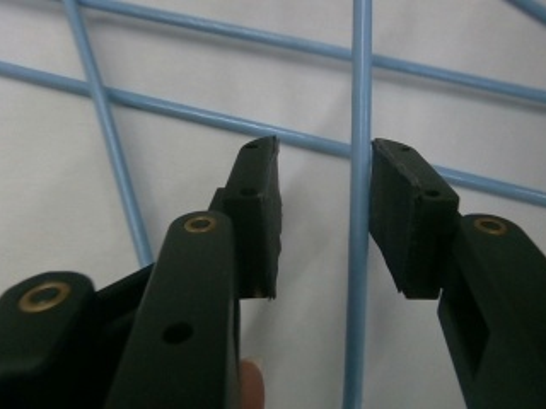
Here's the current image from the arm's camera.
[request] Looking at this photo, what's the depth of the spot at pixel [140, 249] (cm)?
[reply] The depth is 12.3 cm.
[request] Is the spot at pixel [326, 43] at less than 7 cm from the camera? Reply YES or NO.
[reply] NO
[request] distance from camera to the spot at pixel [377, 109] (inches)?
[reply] Depth: 5.3 in.
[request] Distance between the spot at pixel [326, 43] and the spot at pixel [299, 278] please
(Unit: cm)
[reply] Somewhere around 8.9 cm.
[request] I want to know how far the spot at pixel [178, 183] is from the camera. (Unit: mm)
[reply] 129 mm from the camera.
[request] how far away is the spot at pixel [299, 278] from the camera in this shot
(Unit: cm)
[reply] The depth is 12.1 cm.
